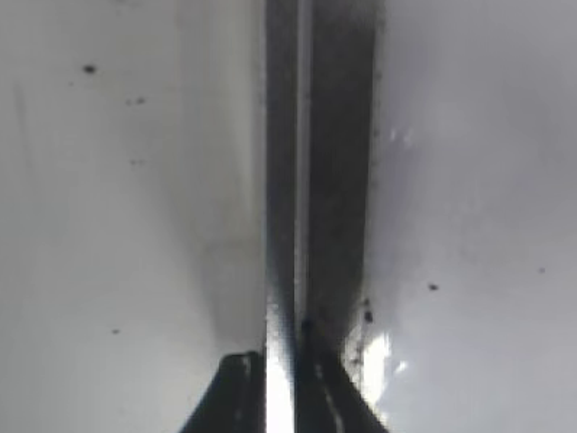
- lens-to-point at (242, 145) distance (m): 0.117
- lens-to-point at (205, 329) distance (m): 0.129
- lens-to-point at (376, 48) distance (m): 0.110
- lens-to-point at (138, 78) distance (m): 0.114
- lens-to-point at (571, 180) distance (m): 0.121
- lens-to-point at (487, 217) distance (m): 0.121
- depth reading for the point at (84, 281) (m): 0.126
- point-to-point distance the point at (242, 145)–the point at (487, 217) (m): 0.043
